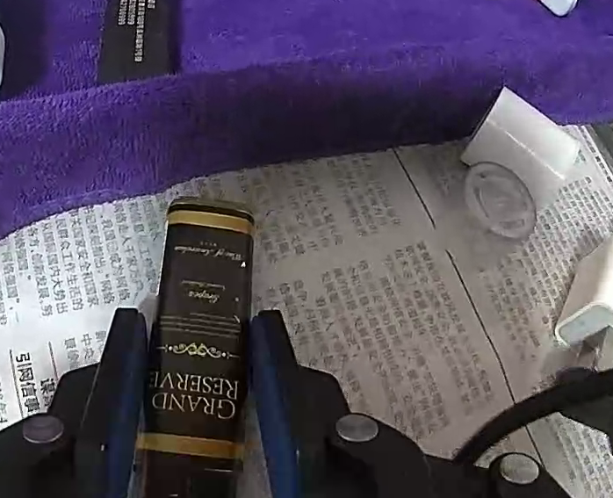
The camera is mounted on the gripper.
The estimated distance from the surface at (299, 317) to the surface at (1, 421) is 7.8 cm.
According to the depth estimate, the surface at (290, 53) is 17.3 cm from the camera.
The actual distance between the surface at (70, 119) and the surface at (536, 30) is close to 20.9 cm.
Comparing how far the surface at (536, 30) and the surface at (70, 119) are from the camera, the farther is the surface at (536, 30).
